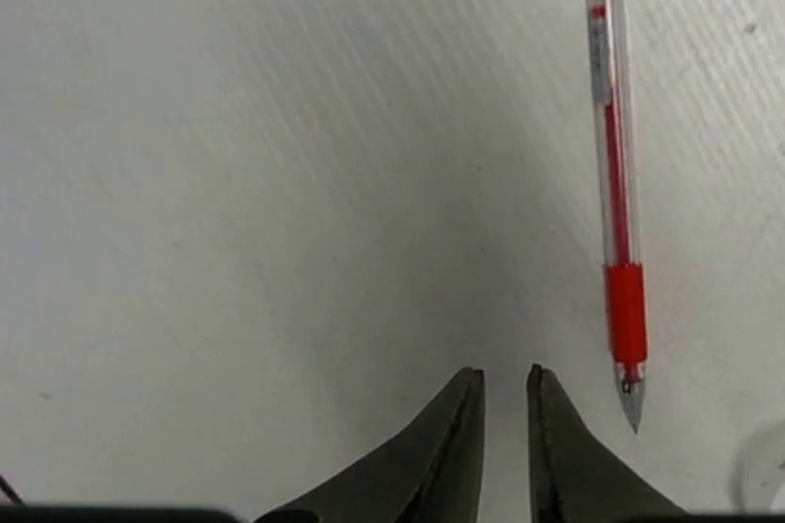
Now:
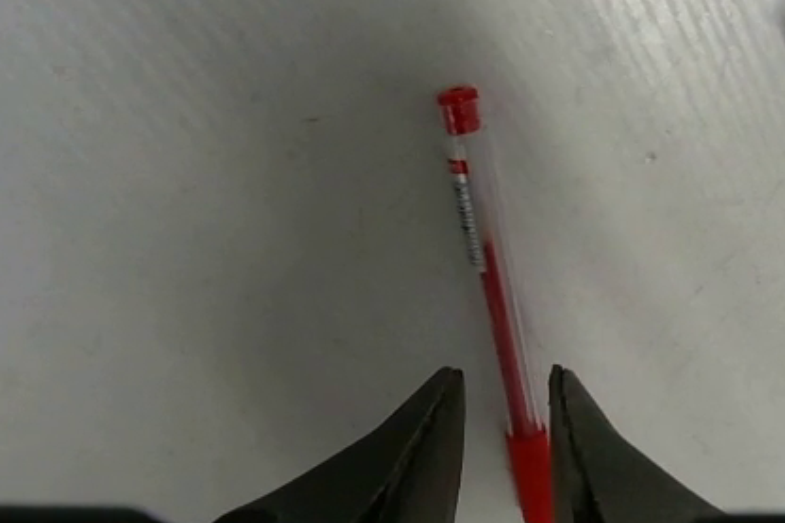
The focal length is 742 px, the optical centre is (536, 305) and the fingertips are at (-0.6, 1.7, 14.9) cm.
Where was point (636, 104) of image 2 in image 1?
out of view
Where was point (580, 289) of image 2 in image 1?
[682, 143]
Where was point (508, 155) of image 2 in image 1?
[633, 17]
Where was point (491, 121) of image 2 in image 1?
out of view
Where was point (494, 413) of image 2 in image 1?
[600, 253]
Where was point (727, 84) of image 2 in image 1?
out of view
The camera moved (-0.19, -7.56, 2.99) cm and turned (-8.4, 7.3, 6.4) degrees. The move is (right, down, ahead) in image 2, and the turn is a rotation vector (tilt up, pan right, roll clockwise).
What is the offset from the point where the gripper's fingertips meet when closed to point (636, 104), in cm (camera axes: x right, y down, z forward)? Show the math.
In image 1: out of view, so can't triangulate
Depth by eye ≈ 15.4 cm
Right of the camera = (x - centre x) × depth / focal length = (636 - 536) × 15.4 / 742 = 2.1 cm
Down from the camera = (y - centre y) × depth / focal length = (104 - 305) × 15.4 / 742 = -4.2 cm
From the fingertips = (right, down, depth) - fingertips = (2.1, -4.2, 15.4) - (-0.6, 1.7, 14.9) = (2.7, -5.9, 0.5) cm
Would closing now pinch that exact spot? no
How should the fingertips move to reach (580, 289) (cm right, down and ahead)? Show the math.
In image 1: (682, 143)
Lens distortion: small
Corrected for the turn = (682, 143) rotated by (8.4, -7.3, -6.4) degrees = (564, 17)
Parallax in y = 17 - 289 = -272 px
Pixels from centre = 17 - 305 = -288 px
Depth = (focal length × move down - pixels from centre × move ahead) / parallax = (742 × (-7.56) - (-288) × 2.99) / (-272) = (-5609.52 - (-861.12)) / (-272) = -4748.4 / (-272) = 17.5 cm
Right of the camera = (x - centre x) × depth / focal length = (580 - 536) × 17.5 / 742 = 1.0 cm
Down from the camera = (y - centre y) × depth / focal length = (289 - 305) × 17.5 / 742 = -0.4 cm
From the fingertips = (right, down, depth) - fingertips = (1.0, -0.4, 17.5) - (-0.6, 1.7, 14.9) = (1.6, -2.1, 2.6) cm
Would closing now pinch that exact spot? no
